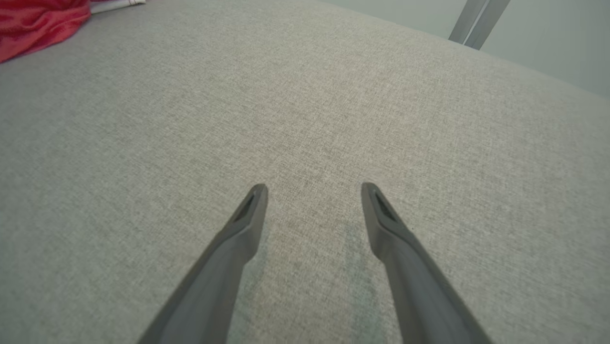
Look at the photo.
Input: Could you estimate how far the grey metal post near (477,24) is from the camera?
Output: 0.492 metres
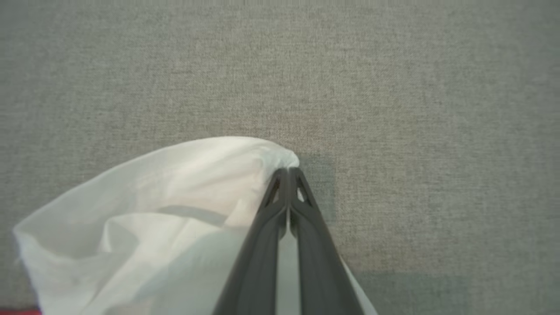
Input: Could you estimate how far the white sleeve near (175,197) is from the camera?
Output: 0.103 metres
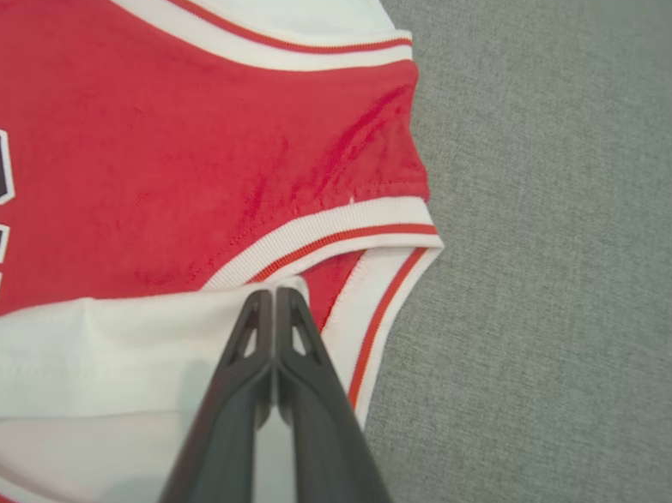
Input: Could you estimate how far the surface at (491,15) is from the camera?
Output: 0.223 metres
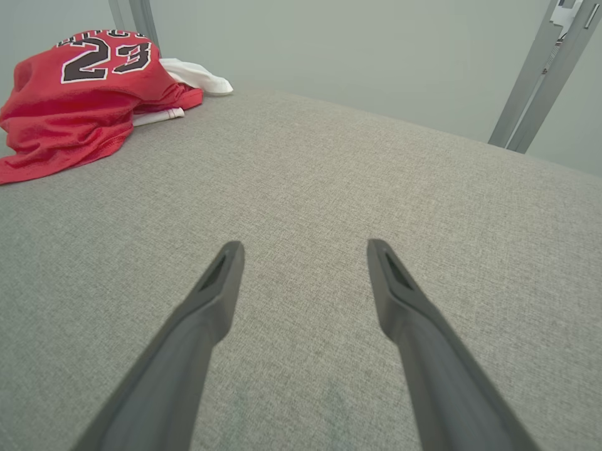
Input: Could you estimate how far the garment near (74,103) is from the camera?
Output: 0.306 metres
